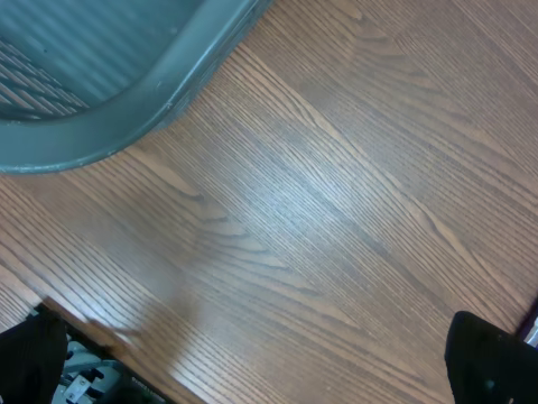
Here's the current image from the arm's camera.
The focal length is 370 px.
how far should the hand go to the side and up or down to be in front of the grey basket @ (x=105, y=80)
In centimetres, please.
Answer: 15.7 centimeters to the left and 1.9 centimeters up should do it.
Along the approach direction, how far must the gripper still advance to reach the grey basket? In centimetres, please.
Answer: About 34.0 centimeters, forward only.
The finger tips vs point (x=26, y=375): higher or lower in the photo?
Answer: In the photo, the finger tips appear higher than point (x=26, y=375).
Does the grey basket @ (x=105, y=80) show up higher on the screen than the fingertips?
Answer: Yes.
